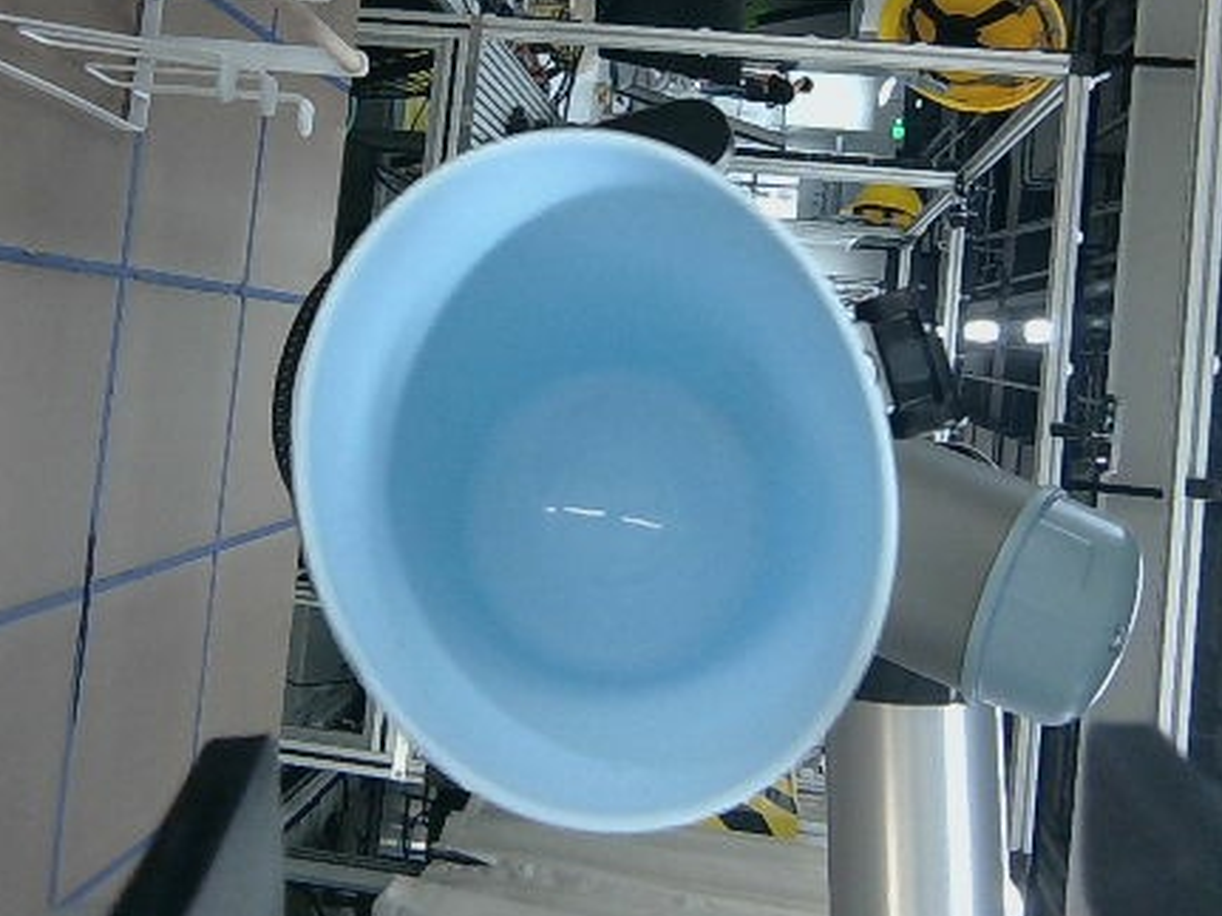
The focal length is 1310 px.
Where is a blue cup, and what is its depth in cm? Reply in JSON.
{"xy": [599, 500], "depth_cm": 20.5}
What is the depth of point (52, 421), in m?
0.918
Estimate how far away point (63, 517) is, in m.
0.943
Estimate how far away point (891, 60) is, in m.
1.930
